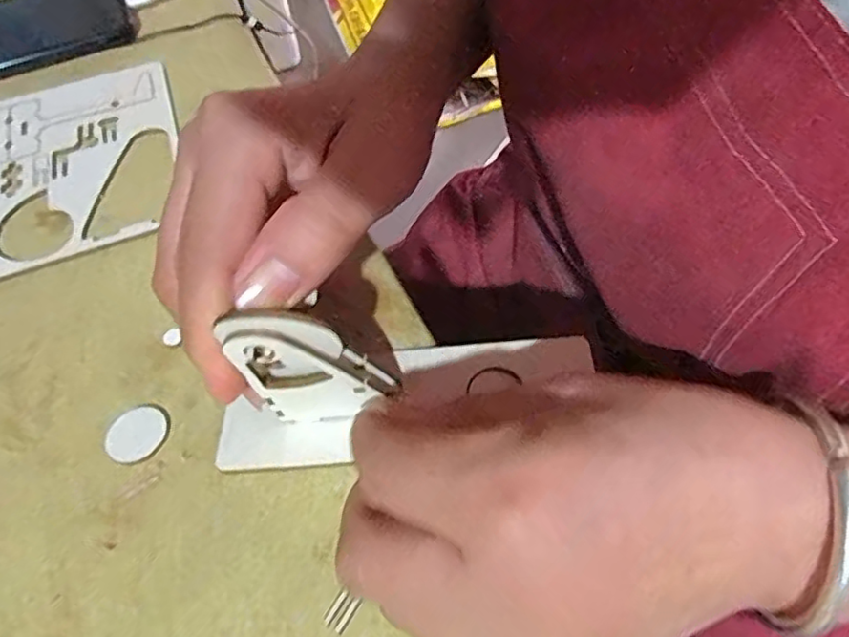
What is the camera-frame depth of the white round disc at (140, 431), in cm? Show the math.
Edge pixels: (105, 434), (168, 434)
Actual span across the line of sight ≈ 2.5 cm
Span in the image = 168 − 105 = 63 px
Focal length ≈ 610 px
Depth = focal length × actual span ÷ span in the image = 610 × 2.5 ÷ 63 = 24.2 cm
